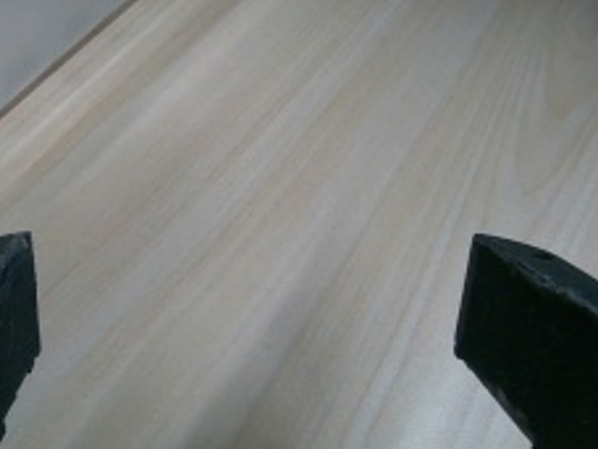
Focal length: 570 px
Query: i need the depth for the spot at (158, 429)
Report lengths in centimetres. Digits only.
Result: 12.8
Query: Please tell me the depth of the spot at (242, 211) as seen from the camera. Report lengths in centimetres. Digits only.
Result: 16.5
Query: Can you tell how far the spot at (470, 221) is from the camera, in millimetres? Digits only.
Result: 185
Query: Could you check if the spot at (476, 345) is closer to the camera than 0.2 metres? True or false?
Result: True.
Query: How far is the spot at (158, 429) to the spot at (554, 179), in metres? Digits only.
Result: 0.151
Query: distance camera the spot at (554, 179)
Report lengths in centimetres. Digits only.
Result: 20.4
